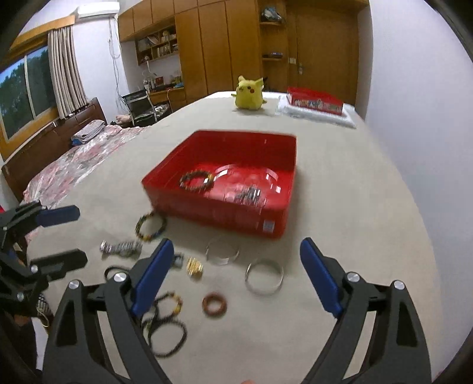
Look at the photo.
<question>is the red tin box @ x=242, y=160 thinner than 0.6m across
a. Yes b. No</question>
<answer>a. Yes</answer>
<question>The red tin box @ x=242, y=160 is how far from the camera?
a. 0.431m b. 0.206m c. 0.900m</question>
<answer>a. 0.431m</answer>
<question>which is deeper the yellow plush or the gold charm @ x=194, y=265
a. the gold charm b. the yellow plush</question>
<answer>b. the yellow plush</answer>
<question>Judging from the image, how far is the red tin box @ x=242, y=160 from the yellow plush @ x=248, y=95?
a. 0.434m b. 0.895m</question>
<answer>a. 0.434m</answer>
